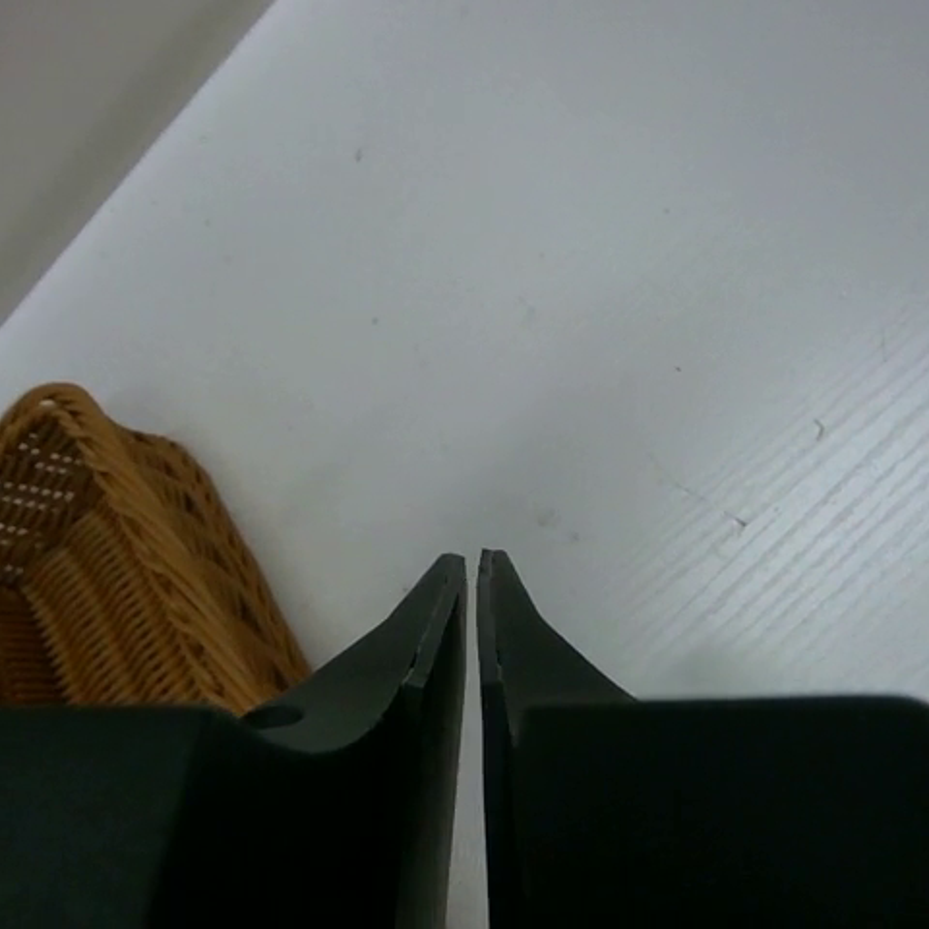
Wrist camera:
Question: The wicker tray at column 80, row 569: still ahead of the fingertips after they advance 30 cm in the direction they face? (yes/no)
Answer: no

Question: How far should you strafe to line up with the wicker tray at column 80, row 569 in cm? Number only. Use signs: + is right.
Answer: -19.2

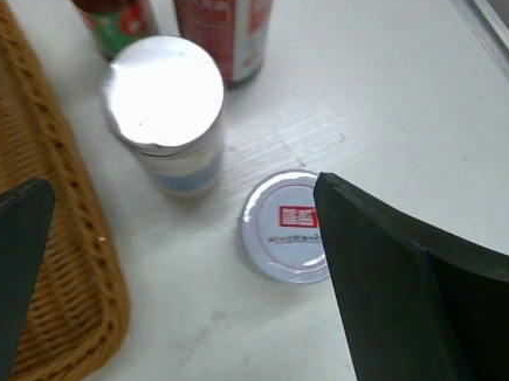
Question: The silver-lidded jar at column 163, row 88: still ahead of the fingertips after they advance 5 cm in the direction they face? (yes/no)
Answer: yes

Question: How far should you strafe to line up with the silver-lidded jar at column 163, row 88 in cm? Number only. Positive means right.
Answer: -1.0

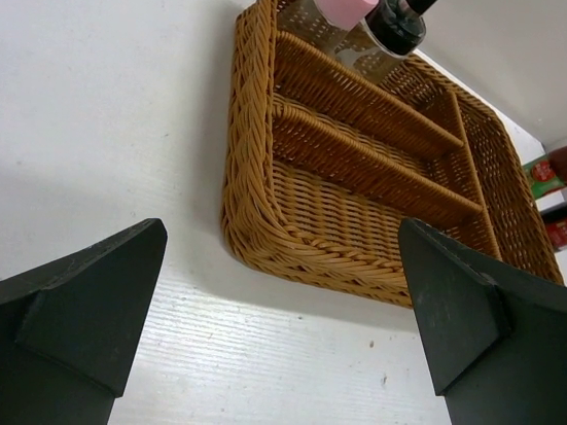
Question: The pink-capped jar at column 333, row 7: still ahead of the fingertips after they advance 10 cm in the direction they face? (yes/no)
Answer: yes

Question: How far should you strafe to line up with the pink-capped jar at column 333, row 7 in cm? Number only. Count right as positive.
Answer: +3.8

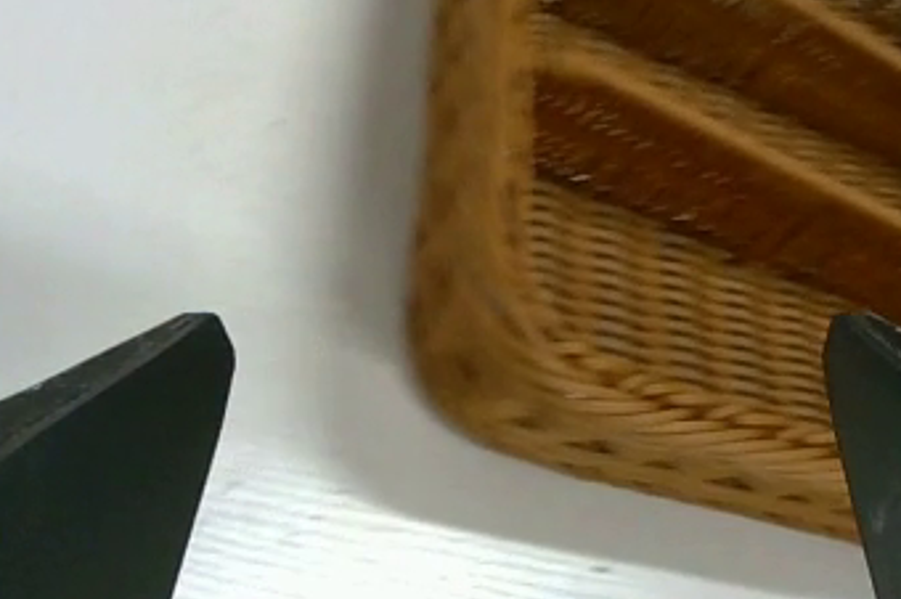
Question: The tray at column 695, row 157: still ahead of the fingertips after they advance 7.5 cm in the direction they face? (yes/no)
Answer: yes

Question: How far should you strafe to line up with the tray at column 695, row 157 in cm? Number only. Count right as positive.
Answer: +4.9

